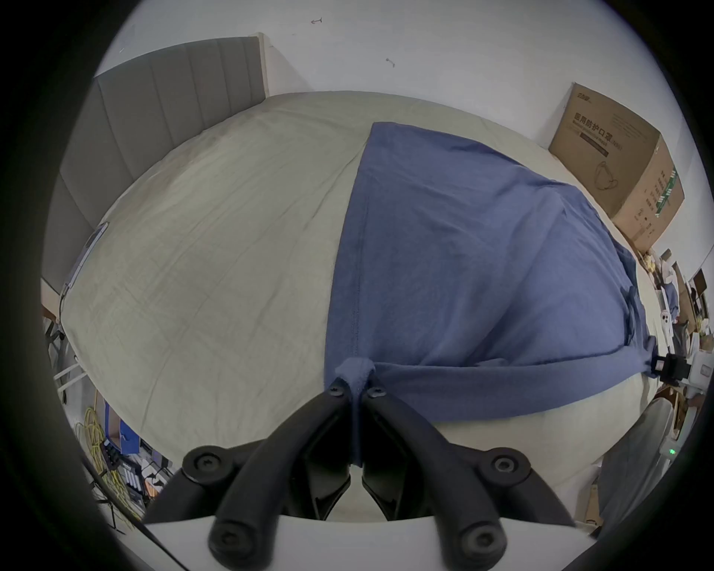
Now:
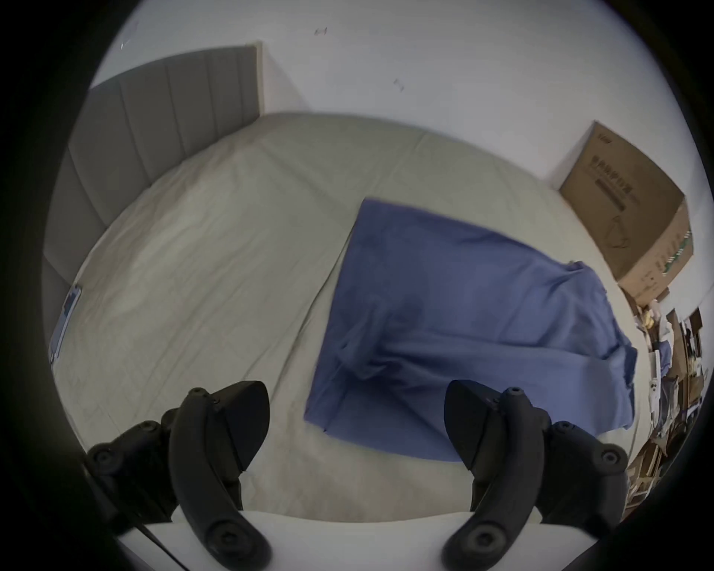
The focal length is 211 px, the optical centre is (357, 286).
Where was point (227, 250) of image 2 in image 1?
[268, 153]
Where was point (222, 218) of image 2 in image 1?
[259, 142]
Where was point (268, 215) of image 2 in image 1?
[299, 136]
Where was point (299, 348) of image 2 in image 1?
[338, 185]
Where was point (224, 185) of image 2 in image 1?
[253, 130]
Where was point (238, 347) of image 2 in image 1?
[285, 190]
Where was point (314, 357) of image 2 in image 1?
[351, 189]
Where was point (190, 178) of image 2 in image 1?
[217, 133]
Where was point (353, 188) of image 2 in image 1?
[363, 123]
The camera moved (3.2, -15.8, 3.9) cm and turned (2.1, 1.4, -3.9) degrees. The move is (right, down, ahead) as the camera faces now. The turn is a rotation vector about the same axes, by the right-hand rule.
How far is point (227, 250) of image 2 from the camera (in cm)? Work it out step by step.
Match in image 1: (268, 153)
Lens distortion: too large to triangulate
Depth by eye: about 22.7 cm
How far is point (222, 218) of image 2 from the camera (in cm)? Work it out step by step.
Match in image 1: (259, 142)
Lens distortion: too large to triangulate
Depth by eye: about 25.8 cm
